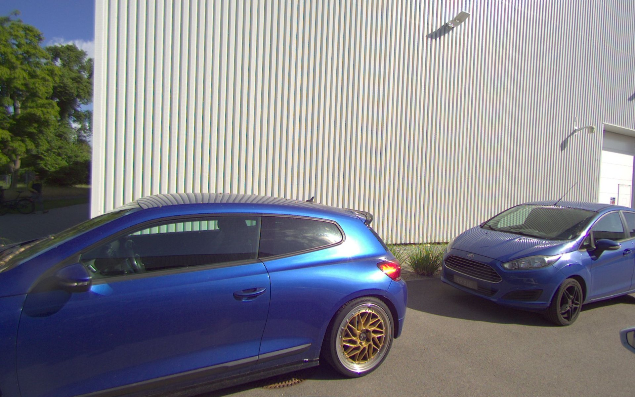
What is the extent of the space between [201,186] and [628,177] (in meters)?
18.5

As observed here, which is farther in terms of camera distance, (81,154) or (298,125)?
(81,154)

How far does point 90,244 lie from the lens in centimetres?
194

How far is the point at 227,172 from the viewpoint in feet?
22.0

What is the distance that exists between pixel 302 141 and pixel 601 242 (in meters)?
5.46

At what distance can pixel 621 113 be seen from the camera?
1311 cm

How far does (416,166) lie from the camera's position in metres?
8.85

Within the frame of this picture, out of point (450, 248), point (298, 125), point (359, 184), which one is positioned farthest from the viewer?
point (359, 184)

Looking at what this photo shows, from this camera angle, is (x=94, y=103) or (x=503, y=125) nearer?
(x=94, y=103)

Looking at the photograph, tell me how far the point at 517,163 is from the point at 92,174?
1156 centimetres

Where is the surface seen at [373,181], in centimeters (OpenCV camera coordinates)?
(136, -47, 826)

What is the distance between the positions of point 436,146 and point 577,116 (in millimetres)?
6928

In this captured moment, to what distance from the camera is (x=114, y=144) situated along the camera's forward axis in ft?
19.2

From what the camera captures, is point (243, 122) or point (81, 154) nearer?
point (243, 122)

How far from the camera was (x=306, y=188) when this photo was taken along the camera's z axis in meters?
7.49

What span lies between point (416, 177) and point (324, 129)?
9.59 ft

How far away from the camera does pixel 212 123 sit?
656cm

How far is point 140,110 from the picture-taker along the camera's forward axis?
20.0 feet

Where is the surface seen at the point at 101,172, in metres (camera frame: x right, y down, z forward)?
(-3.91, -0.49, 5.83)

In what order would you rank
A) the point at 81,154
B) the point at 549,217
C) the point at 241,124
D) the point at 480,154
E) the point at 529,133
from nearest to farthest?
the point at 549,217 < the point at 241,124 < the point at 480,154 < the point at 529,133 < the point at 81,154

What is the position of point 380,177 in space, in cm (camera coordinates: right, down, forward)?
(153, -57, 830)

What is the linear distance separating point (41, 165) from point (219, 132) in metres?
54.3

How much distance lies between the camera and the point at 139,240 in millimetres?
2083
